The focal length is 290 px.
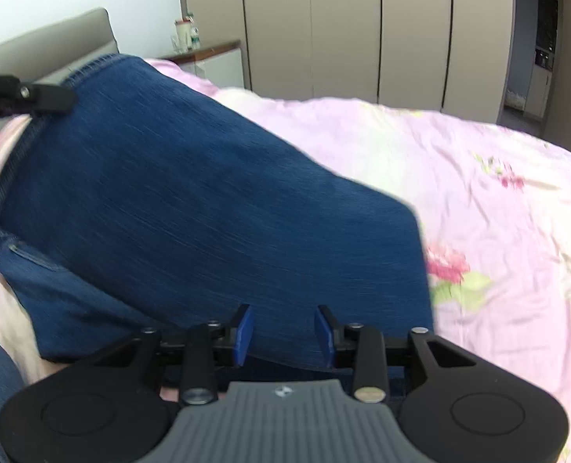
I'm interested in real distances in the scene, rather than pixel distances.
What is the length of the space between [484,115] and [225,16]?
72.32 inches

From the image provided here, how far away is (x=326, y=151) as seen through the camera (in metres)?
0.54

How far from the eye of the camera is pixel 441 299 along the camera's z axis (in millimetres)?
284

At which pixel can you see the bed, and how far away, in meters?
(484, 182), 0.456 meters

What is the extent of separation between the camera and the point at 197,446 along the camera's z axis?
0.129 ft

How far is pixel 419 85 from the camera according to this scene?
60.50 inches

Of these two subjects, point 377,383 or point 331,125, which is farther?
point 331,125

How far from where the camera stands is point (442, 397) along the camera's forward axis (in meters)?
0.05

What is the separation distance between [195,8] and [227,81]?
731mm

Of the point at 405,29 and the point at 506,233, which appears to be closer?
the point at 506,233

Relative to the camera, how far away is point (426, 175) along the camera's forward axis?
18.55 inches

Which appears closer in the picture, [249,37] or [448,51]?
[448,51]

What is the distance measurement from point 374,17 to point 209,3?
1082 mm

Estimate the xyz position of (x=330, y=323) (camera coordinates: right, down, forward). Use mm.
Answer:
(16, 34, 102)

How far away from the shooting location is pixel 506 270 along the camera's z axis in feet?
1.00

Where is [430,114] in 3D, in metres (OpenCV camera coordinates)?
(0.388, -0.317, 0.673)

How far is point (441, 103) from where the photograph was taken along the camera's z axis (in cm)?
155.7

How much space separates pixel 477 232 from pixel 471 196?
0.303 ft

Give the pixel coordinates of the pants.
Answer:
[194, 213]
